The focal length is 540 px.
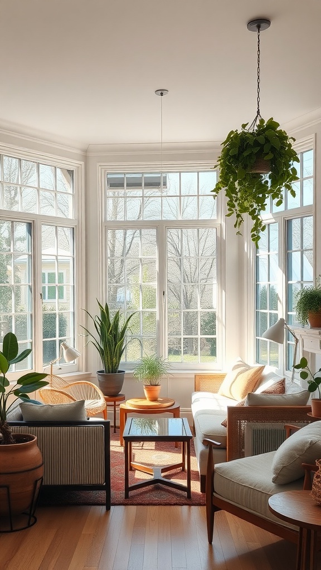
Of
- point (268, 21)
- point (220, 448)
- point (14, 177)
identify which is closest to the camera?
point (268, 21)

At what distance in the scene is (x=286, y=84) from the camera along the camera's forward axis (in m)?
4.65

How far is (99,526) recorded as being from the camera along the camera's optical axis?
3656 mm

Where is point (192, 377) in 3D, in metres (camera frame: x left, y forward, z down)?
(-0.38, 6.44, 1.10)

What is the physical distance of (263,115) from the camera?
5551 mm

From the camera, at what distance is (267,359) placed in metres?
6.18

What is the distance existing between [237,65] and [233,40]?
0.45m

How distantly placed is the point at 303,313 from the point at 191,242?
2093 millimetres

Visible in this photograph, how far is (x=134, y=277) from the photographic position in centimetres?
662

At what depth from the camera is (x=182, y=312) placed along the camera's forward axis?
21.6 ft

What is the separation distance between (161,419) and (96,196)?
3005 mm

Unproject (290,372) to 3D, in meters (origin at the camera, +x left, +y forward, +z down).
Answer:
(-1.38, 5.70, 0.93)

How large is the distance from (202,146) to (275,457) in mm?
4271

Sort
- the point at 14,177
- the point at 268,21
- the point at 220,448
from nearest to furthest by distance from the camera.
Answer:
the point at 268,21 < the point at 220,448 < the point at 14,177

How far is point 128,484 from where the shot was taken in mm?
4203

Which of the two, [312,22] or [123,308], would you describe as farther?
[123,308]

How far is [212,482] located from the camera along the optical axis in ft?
11.1

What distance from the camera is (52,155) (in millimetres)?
6277

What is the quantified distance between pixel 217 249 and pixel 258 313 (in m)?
0.93

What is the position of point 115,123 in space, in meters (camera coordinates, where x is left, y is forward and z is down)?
(0.48, 5.73, -1.72)

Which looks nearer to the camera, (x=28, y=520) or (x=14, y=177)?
(x=28, y=520)

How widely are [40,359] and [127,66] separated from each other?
3.31m

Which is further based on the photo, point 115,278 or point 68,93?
point 115,278
